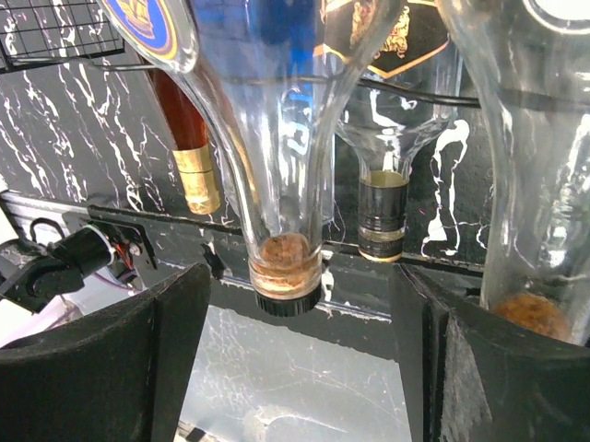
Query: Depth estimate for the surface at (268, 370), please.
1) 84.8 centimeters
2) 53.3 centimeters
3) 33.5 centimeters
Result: 2
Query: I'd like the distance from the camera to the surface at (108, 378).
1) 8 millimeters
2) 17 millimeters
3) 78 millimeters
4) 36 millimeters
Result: 3
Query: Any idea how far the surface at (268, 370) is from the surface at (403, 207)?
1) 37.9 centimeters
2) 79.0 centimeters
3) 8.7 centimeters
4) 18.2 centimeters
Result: 1
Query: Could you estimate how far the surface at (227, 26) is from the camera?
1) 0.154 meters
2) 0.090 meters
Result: 2
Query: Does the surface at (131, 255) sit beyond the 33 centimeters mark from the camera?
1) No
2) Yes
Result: 2
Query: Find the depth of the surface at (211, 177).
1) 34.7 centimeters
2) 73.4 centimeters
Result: 1
